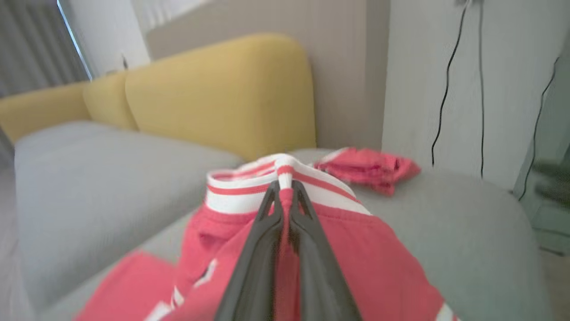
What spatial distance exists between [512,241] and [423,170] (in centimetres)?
19.8

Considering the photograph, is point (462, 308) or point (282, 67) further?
point (282, 67)

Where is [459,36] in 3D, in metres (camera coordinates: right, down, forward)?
(0.608, -0.463, 0.724)

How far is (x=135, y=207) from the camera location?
0.486 m

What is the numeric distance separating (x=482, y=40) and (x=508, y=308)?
2.878 feet

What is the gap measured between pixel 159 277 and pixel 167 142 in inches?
29.62

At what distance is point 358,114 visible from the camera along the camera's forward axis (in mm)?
787

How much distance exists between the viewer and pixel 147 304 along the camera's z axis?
0.754 ft

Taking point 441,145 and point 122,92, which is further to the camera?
point 122,92

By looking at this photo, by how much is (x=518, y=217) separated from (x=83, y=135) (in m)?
1.826

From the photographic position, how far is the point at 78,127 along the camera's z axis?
152.4cm

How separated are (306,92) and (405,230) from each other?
610mm

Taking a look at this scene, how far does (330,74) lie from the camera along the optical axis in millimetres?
785

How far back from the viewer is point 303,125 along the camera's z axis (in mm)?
804

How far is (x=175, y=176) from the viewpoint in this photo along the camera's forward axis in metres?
0.585

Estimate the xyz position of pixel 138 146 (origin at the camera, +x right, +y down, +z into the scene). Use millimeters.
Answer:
(-594, -94, 870)

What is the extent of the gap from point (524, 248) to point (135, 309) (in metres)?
0.474

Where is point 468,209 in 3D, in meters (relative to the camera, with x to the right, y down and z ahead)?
(0.285, 0.062, 0.328)

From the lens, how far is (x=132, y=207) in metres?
0.484

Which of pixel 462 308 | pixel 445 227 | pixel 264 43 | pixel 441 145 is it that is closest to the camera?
pixel 462 308

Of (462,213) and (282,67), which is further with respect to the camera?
(282,67)

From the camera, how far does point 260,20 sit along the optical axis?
0.862 m

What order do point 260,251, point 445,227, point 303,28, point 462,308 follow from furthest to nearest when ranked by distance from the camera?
point 303,28, point 445,227, point 462,308, point 260,251
